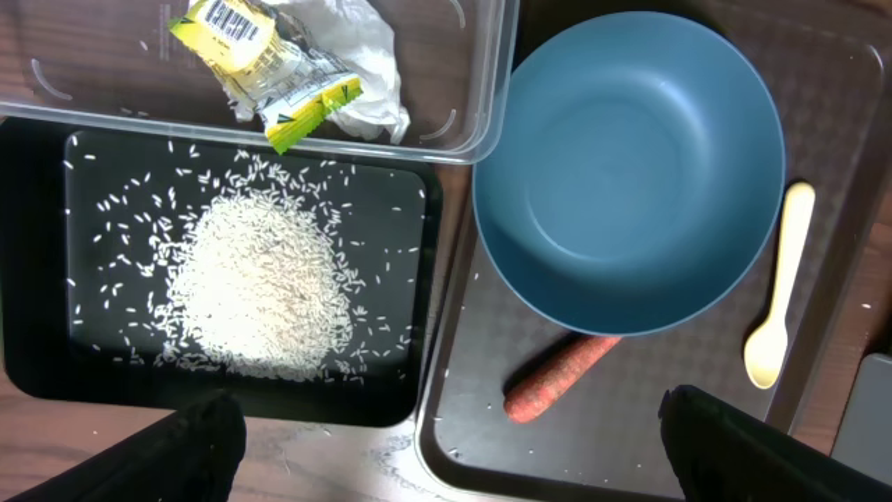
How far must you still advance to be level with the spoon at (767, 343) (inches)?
8.5 inches or so.
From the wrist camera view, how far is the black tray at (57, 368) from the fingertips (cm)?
About 35.9 centimetres.
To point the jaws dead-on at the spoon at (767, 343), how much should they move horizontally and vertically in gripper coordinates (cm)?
To center the spoon at (767, 343) on the tool axis, the gripper moves 25.2 centimetres right and 15.0 centimetres down.
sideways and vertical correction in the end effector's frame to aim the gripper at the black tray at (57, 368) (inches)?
Move the gripper 10.9 inches left and 5.6 inches down.
